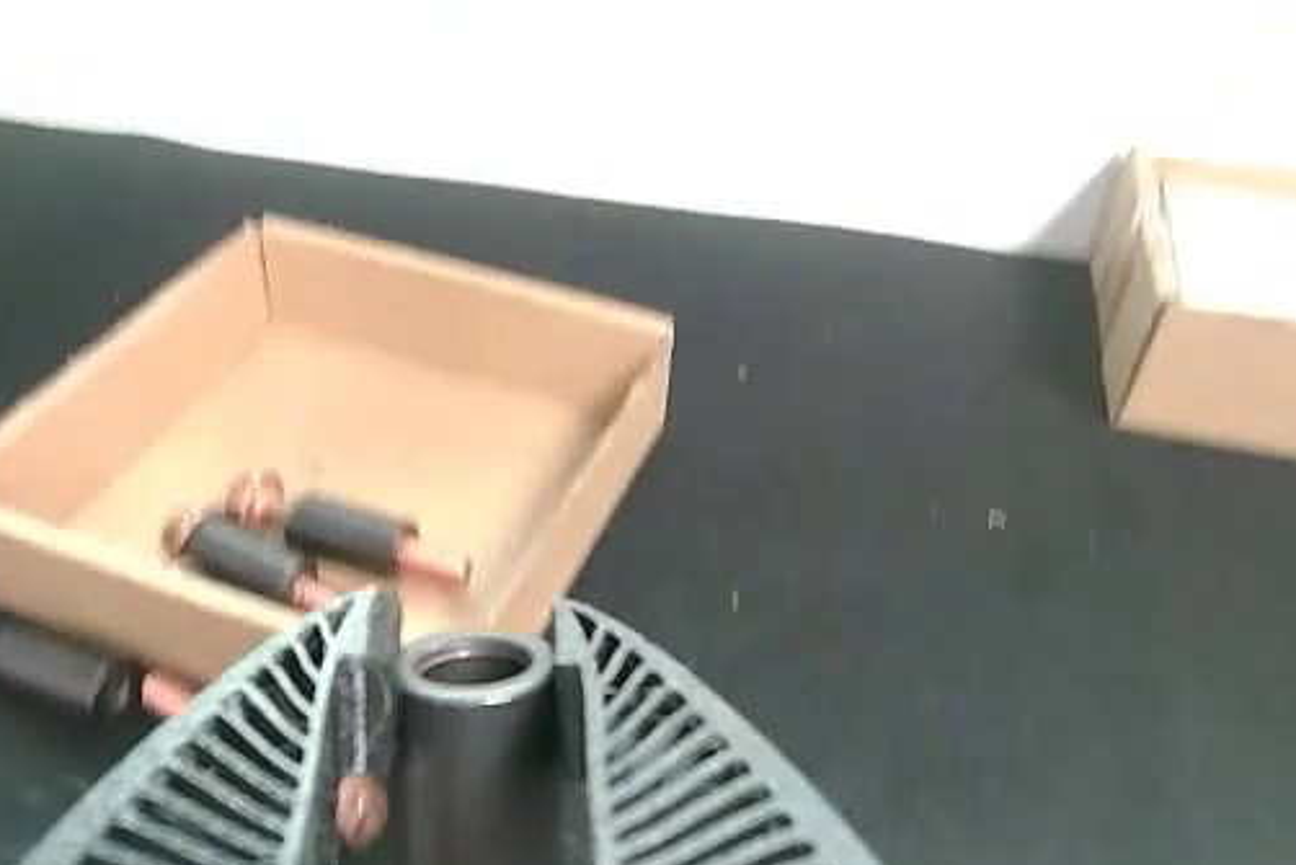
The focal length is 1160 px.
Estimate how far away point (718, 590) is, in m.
0.347
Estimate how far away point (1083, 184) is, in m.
0.477
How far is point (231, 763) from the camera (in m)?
0.101
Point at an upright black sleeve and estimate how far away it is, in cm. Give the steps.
Location: (473, 793)
Endpoints: (398, 818), (558, 818)
Size in the image = 558 - 398 = 160 px
True size ≈ 1.8 cm
Distance from the camera = focal length × true size / size in the image = 1160 × 1.8 / 160 = 13.1 cm
